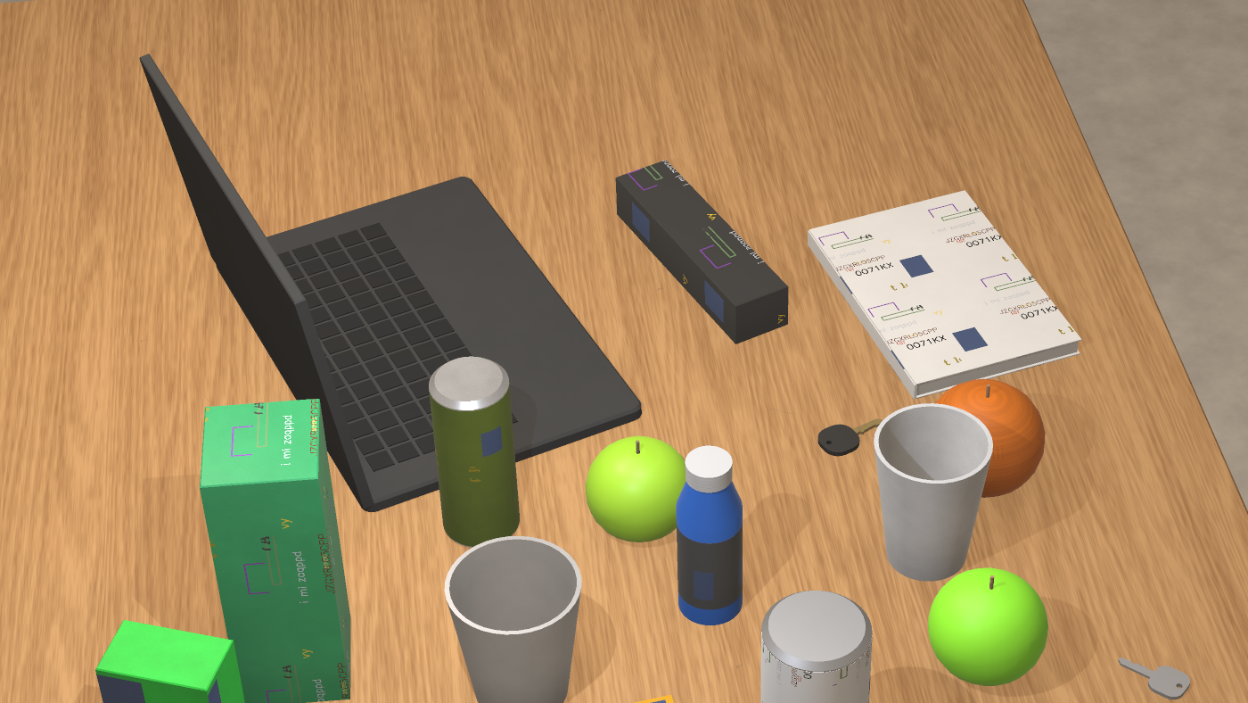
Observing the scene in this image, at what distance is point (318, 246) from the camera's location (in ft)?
6.611

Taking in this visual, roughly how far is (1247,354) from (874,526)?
160.8 centimetres

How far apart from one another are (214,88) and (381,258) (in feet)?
0.988

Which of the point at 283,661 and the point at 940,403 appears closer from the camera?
the point at 283,661

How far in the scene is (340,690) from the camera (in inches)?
65.65

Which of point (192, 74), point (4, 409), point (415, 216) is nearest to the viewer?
point (4, 409)

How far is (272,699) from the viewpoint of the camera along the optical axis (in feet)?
5.472

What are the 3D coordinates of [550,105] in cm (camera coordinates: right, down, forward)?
(-6.2, -20.6, 217.2)

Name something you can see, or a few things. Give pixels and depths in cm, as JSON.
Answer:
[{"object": "key", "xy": [1161, 679], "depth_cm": 166.2}, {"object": "laptop", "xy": [399, 318], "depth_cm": 194.6}]

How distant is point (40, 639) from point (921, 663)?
58.2 cm

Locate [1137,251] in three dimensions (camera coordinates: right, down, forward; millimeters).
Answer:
(677, -132, 3427)

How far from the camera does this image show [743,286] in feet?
6.306

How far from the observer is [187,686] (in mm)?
1554

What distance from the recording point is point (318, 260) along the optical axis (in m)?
2.001

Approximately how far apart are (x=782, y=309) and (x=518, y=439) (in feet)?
0.765

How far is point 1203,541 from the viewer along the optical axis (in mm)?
1759

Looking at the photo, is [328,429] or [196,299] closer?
[328,429]

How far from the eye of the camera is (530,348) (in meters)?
1.916
